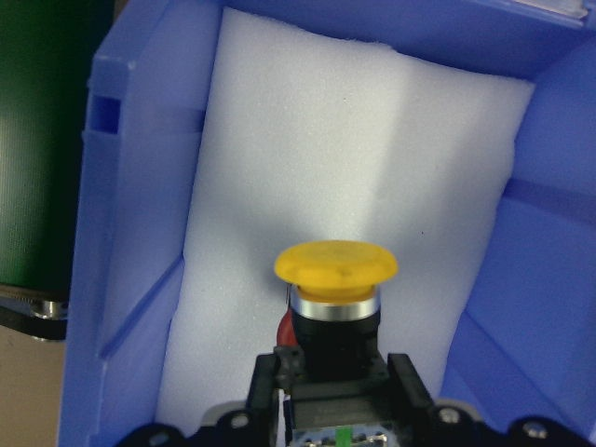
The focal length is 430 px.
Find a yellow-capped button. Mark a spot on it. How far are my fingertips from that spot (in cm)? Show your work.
Where the fingertips would meet: at (331, 379), depth: about 16.0 cm
Yellow-capped button: at (338, 272), depth: about 15.0 cm
Ahead = object depth - fingertip depth = 15.0 - 16.0 = -1.0 cm
Right of the fingertips: about 0.2 cm
Down from the fingertips: about -4.1 cm
Straight-line distance = sqrt(ahead^2 + right^2 + down^2) = sqrt((-1.0)^2 + 0.2^2 + (-4.1)^2) = 4.2 cm
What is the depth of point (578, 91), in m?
0.203
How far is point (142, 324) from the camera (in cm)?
18.4
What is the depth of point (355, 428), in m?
0.130
